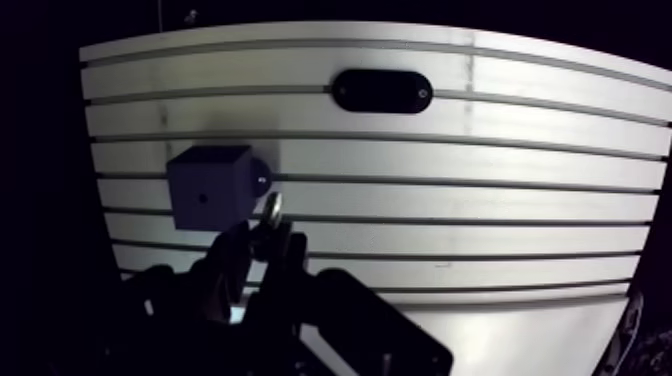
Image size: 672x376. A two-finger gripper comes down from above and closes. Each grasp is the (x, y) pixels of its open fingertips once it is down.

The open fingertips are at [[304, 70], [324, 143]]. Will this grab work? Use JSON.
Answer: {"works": false, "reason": "misses"}

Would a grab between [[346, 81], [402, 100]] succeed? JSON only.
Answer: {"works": false, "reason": "too_narrow"}

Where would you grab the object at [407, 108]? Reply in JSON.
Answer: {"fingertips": [[382, 60], [382, 120]]}

